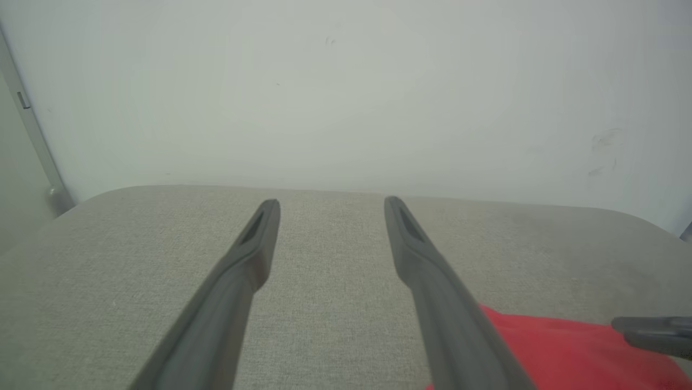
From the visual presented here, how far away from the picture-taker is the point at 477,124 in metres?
0.64

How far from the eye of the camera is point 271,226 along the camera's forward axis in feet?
0.30

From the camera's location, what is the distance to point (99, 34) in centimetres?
51.0

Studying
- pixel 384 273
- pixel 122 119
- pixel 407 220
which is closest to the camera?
pixel 407 220

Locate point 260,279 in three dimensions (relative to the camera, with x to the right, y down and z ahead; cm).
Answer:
(-2.6, 2.9, 8.1)

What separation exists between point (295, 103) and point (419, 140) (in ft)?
1.00

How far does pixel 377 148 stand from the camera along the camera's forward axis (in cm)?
64.4

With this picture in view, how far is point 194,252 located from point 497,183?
72.0 centimetres

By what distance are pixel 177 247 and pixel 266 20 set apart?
0.45 meters

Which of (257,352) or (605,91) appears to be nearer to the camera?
(257,352)

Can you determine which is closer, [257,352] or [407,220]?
[407,220]

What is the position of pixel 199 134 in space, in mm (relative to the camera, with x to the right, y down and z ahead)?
(-341, -117, 614)

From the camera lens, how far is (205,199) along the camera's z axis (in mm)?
432

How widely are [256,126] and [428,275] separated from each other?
0.60m

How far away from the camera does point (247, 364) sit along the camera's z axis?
0.21 metres

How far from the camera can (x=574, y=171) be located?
2.335ft

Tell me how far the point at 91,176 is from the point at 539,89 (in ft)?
3.71

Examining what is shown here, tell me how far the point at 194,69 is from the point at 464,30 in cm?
57.0

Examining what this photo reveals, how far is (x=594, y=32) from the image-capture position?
1.830 ft

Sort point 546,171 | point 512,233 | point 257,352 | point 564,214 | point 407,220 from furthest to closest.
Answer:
point 546,171, point 564,214, point 512,233, point 257,352, point 407,220

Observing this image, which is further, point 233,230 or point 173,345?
point 233,230

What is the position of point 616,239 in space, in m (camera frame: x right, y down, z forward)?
(0.458, 0.092, 0.427)

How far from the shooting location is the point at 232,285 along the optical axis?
6.8cm
